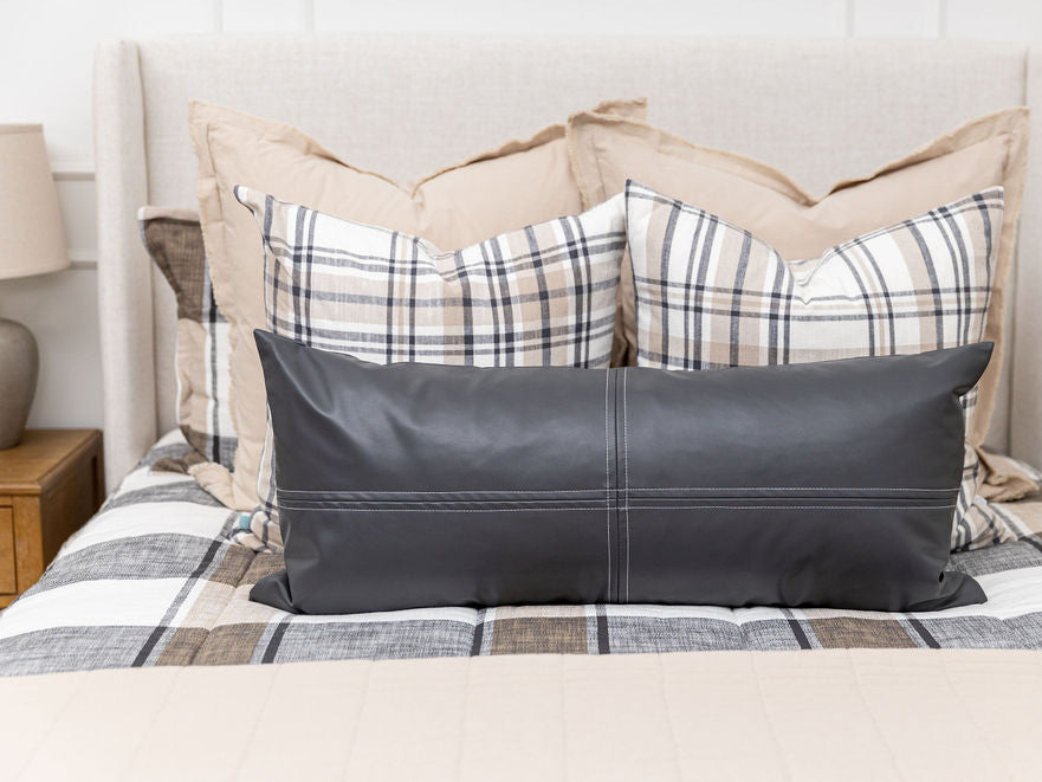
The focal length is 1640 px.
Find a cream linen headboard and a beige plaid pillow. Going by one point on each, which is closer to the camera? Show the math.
Cream linen headboard: pixel (545, 85), depth: about 293.1 cm
Beige plaid pillow: pixel (435, 298), depth: about 227.5 cm
Comparison: 227.5 < 293.1
Closer to the camera: beige plaid pillow
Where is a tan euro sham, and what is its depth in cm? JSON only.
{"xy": [801, 209], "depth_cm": 253.9}
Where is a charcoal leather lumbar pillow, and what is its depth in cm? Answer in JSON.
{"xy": [614, 483], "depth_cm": 208.5}
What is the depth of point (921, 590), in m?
2.16
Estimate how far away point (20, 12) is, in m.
3.03
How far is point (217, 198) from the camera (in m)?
2.56
